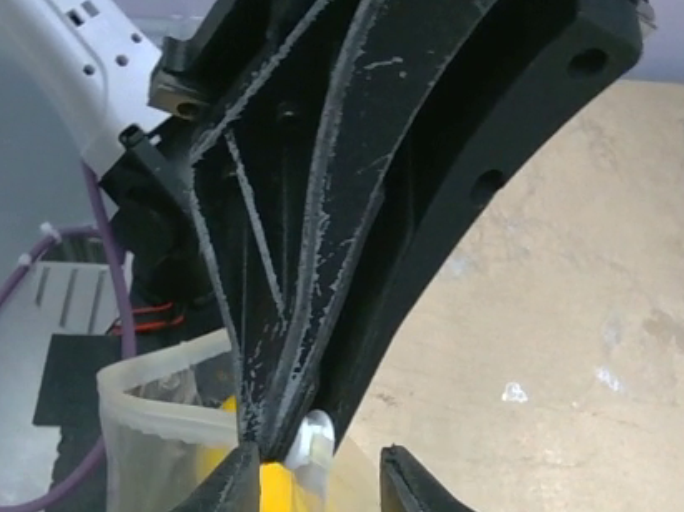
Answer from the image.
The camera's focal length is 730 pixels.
Query: Looking at this photo, what's the depth of the spot at (34,361)?
1. 45.9 cm 2. 28.4 cm
Result: 1
Query: Looking at this photo, what's the depth of the spot at (451,216)?
1. 3.6 cm 2. 16.3 cm 3. 7.7 cm 4. 34.8 cm
Result: 2
Query: Looking at this photo, what's the depth of the spot at (466,315)?
1. 52.1 cm 2. 13.4 cm 3. 103.0 cm 4. 26.4 cm
Result: 1
